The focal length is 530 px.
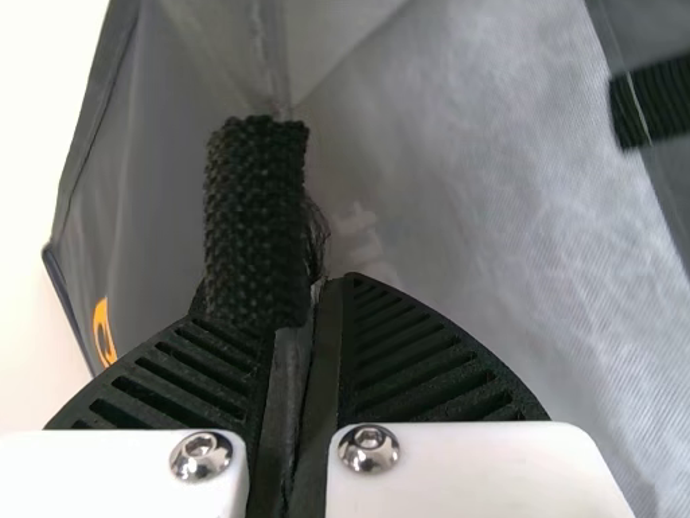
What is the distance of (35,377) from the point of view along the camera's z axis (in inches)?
15.43

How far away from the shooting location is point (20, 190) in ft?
1.379

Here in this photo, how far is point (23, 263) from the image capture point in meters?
0.408

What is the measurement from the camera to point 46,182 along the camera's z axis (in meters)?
0.432

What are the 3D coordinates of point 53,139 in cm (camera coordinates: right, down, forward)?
(-24.5, -10.0, 44.3)

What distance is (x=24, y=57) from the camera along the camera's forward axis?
0.449 m

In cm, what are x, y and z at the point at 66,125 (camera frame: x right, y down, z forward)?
(-23.8, -11.4, 45.1)

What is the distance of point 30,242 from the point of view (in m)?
0.413

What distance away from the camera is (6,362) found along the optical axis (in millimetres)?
385

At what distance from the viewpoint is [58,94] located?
0.455 meters

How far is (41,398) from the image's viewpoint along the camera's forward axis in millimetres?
390

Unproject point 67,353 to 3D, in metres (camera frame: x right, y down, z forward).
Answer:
(-0.212, 0.072, 0.407)
